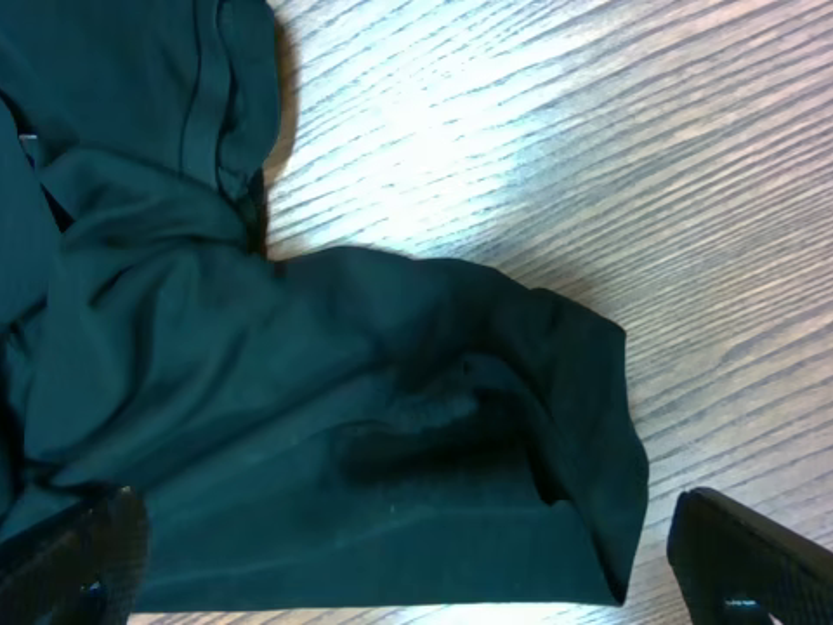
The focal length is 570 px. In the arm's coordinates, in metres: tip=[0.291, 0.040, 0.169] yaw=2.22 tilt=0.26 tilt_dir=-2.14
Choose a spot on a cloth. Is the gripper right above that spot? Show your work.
Cloth: at (353, 408)
Going straight down, the gripper lands at: (443, 320)
Offset right in the image ≈ -0.040 m
Offset up in the image ≈ -0.040 m
Image right, in the arm's axes = (cos(yaw), sin(yaw)) = (cos(2.22), sin(2.22)) = (-0.605, 0.797)
Image up, in the arm's axes = (-sin(yaw), cos(yaw)) = (-0.797, -0.605)
Move = offset right · image right + offset up · image up = -0.040 · (-0.605, 0.797) + (-0.040) · (-0.797, -0.605) = (0.056, -0.008) m
Goal = tip + move = (0.291, 0.040) + (0.056, -0.008) = (0.347, 0.032) m
Length of the move = √(0.056² + (-0.008)²) = 0.057 m
Lined up (within 0.02 m)? 0.057 ≥ 0.02, so no
